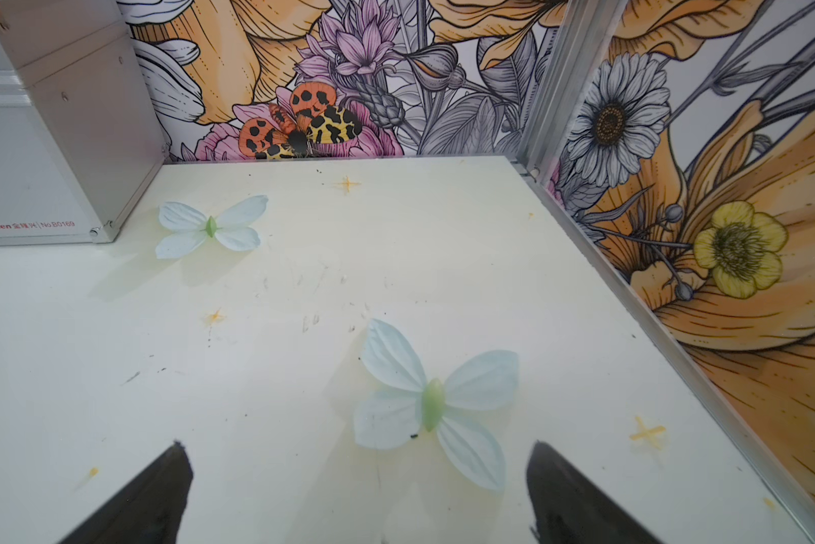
The horizontal and vertical correction to target the silver case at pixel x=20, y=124 is 233 millimetres to the left and 64 millimetres up.
The along-axis distance from the fingertips to the silver case works out to 183 millimetres.
